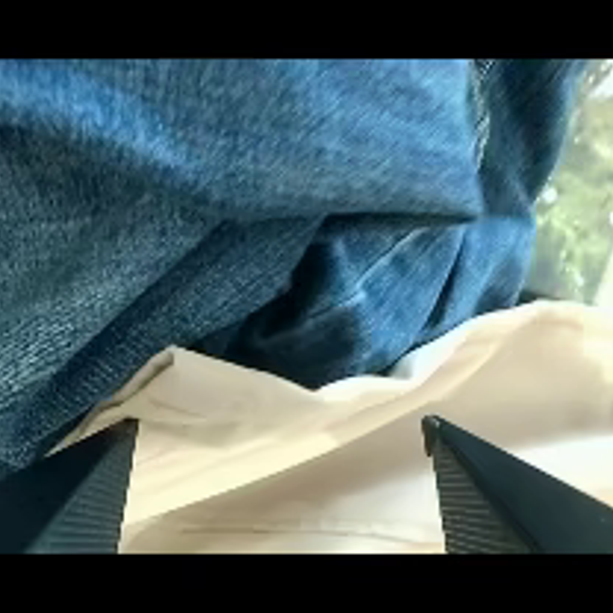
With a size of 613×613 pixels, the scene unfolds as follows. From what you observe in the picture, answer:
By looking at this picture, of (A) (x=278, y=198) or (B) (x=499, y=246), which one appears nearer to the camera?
(A) (x=278, y=198)

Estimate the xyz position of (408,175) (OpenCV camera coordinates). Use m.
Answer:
(0.022, -0.029, 0.156)

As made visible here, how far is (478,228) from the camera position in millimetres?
268

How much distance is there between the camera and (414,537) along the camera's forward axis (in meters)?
0.27

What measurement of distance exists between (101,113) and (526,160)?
0.688 ft

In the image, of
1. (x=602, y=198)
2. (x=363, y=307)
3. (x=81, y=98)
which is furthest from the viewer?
(x=602, y=198)

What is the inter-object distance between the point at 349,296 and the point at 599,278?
7.60 inches

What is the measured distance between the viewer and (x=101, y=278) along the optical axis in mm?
142

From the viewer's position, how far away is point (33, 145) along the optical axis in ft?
0.43

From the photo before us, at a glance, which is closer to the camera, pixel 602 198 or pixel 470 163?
pixel 470 163

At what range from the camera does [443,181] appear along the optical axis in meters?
0.16

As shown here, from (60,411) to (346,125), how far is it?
0.09 m

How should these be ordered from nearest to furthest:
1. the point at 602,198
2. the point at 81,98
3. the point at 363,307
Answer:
the point at 81,98 → the point at 363,307 → the point at 602,198

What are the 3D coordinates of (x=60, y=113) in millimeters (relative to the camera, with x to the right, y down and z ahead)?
(-46, -36, 130)

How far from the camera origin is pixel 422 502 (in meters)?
0.27

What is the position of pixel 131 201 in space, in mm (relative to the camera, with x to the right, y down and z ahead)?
(-36, -22, 146)

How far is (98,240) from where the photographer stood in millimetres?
145

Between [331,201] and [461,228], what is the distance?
11.0 cm

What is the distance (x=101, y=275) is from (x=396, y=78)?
0.248ft

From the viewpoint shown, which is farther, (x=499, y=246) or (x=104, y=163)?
(x=499, y=246)

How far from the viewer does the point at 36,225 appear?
0.465ft

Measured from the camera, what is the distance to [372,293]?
21.9 centimetres

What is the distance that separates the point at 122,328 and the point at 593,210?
0.841 ft
